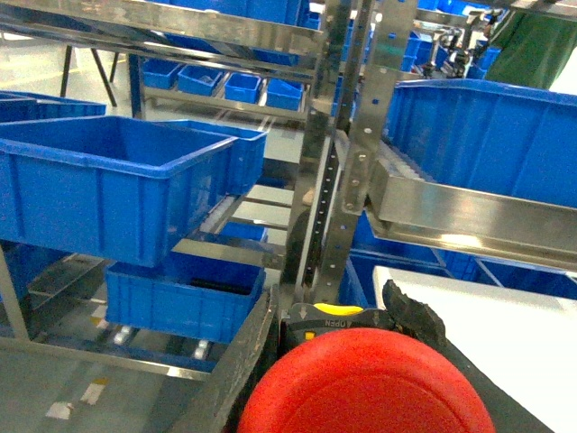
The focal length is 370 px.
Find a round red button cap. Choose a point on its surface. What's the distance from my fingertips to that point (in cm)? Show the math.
Where the fingertips would meet: at (327, 307), depth ~ 10.0 cm
Round red button cap: at (365, 383), depth ~ 6.0 cm
Ahead = object depth - fingertip depth = 6.0 - 10.0 = -4.0 cm
Right of the fingertips ~ 0.3 cm
Down from the fingertips ~ 0.4 cm
Distance = sqrt(ahead**2 + right**2 + down**2) = sqrt((-4.0)**2 + 0.3**2 + 0.4**2) = 4.0 cm
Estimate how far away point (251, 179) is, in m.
1.144
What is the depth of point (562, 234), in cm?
55.7
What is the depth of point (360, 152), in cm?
66.4
